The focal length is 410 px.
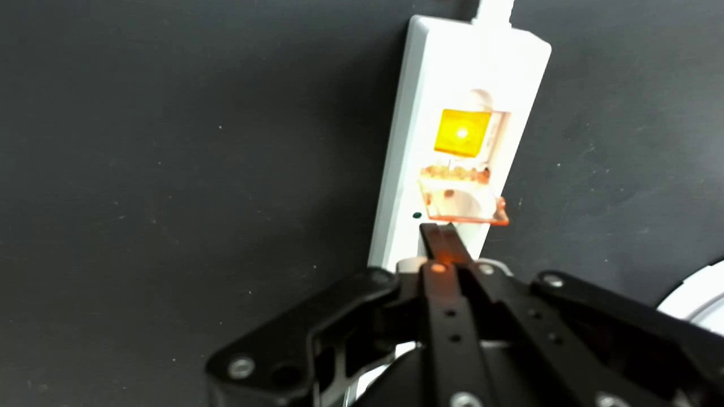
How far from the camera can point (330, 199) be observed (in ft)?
0.758

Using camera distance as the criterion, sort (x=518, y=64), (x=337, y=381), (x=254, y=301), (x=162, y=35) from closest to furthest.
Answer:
(x=337, y=381) < (x=518, y=64) < (x=162, y=35) < (x=254, y=301)

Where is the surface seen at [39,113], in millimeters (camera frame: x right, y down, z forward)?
(-152, -43, 194)

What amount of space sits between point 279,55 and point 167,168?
83mm

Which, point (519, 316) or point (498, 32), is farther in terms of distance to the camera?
point (498, 32)

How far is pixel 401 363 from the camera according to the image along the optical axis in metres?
0.091

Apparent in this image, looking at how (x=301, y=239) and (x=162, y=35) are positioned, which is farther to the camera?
(x=301, y=239)

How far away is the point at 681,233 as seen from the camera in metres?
0.265

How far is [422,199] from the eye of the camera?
203 millimetres

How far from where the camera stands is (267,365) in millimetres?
86

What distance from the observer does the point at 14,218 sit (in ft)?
0.727

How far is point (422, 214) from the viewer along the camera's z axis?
214mm

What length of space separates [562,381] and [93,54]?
0.695ft

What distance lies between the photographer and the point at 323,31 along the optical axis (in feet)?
0.605

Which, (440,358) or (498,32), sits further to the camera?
(498,32)

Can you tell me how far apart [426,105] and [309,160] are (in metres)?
0.076

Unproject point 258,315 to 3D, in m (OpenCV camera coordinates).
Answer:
(-0.070, 0.073, 0.274)

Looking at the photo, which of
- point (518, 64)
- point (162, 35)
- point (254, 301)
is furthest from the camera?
point (254, 301)

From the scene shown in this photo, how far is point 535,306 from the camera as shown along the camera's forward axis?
0.101 metres

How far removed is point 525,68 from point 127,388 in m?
0.333

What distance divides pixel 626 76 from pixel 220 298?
26.0cm

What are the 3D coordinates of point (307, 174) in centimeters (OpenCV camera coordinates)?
(-3.0, -1.7, 22.2)

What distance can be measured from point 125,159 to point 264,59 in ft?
0.290
